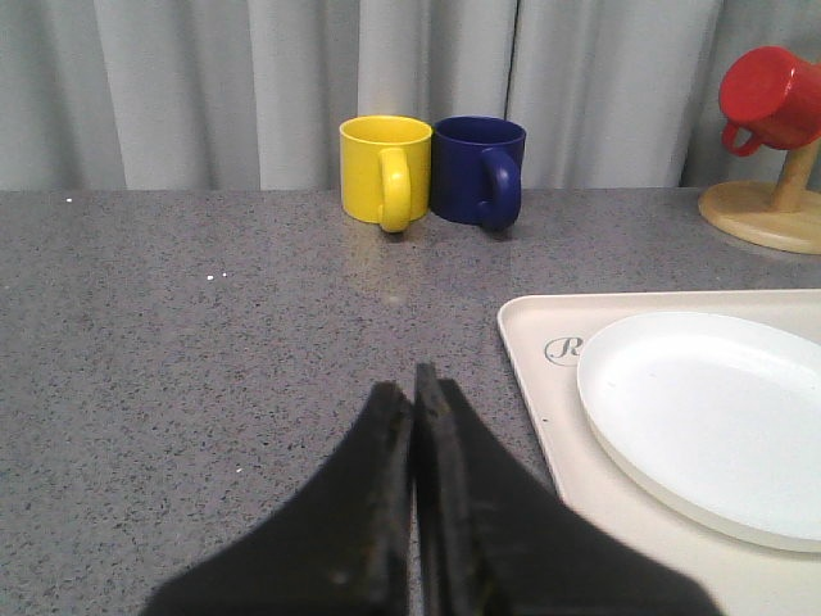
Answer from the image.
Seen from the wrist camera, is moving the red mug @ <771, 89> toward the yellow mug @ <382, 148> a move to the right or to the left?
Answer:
Left.
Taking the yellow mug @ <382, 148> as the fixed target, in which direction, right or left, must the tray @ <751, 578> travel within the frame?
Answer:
Left.
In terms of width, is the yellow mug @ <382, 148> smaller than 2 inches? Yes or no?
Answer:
No.
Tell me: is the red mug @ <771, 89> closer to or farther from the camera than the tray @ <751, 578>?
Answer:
Farther.
